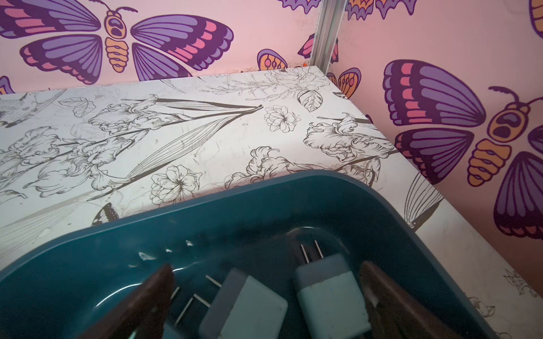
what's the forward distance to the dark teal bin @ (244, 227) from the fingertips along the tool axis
about 0.06 metres
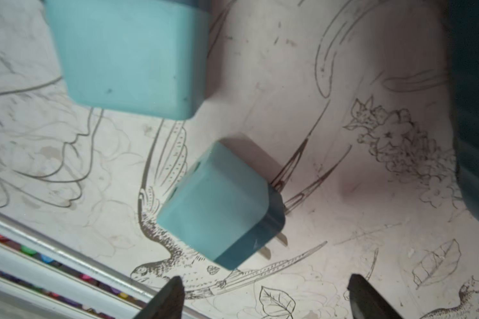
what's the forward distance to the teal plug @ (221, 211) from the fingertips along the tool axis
about 0.01 metres
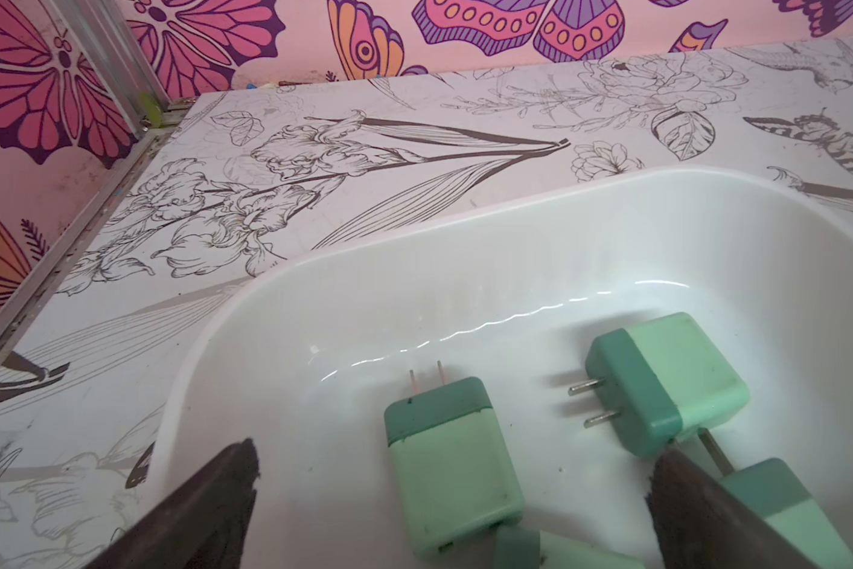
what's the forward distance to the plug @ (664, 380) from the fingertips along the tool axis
about 0.05 metres
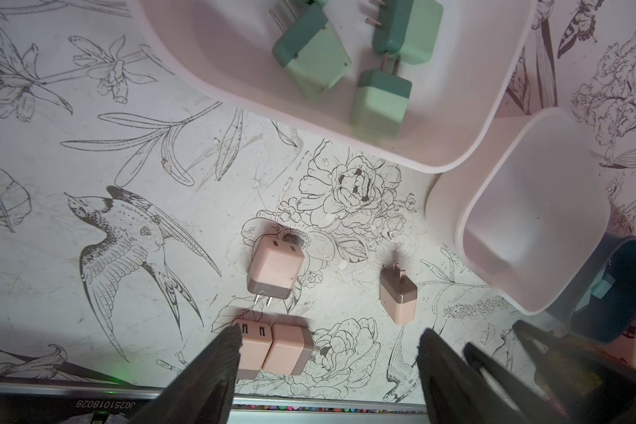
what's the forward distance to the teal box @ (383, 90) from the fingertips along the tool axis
about 0.15 metres
